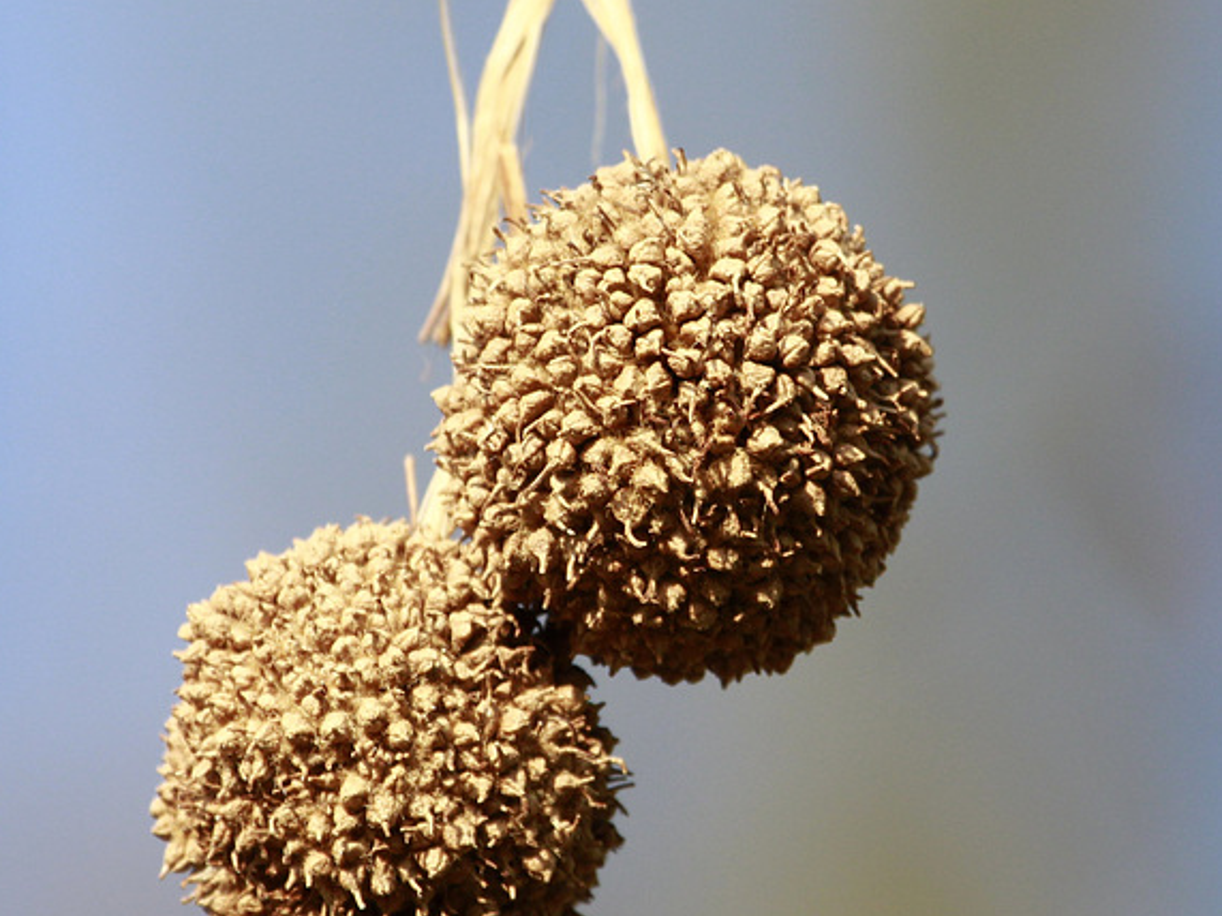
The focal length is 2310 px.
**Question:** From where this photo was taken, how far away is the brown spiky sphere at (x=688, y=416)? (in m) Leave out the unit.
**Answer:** 0.118

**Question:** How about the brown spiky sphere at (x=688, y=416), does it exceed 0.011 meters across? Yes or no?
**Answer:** Yes

